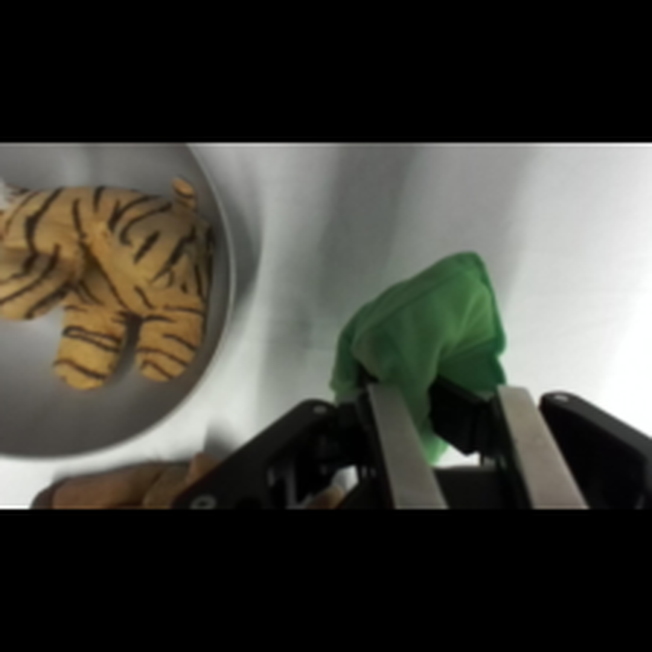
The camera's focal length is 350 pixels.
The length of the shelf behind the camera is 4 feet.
1. Which has the larger depth value, point x=443, y=216 or the point at x=423, y=327?
Point x=443, y=216.
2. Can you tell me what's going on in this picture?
A robotic gripper is at a piece of green cloth on a white surface, beside a grey bowl holding a striped tiger toy, with a brown object at the bottom edge.
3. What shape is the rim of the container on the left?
Round, curved
4. Now determine: point x=449, y=400 or the striped tiger toy at x=103, y=283, which is farther from the camera?
The striped tiger toy at x=103, y=283.
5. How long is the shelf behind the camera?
The shelf behind the camera is 4 feet long.
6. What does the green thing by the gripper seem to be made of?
Soft fabric
7. How far away from the viewer does point x=283, y=231 sit? No need to be exact.
Approx. 20 centimetres.
8. Has point x=336, y=327 got more than 10 centimetres of space between it and the camera?
Yes.
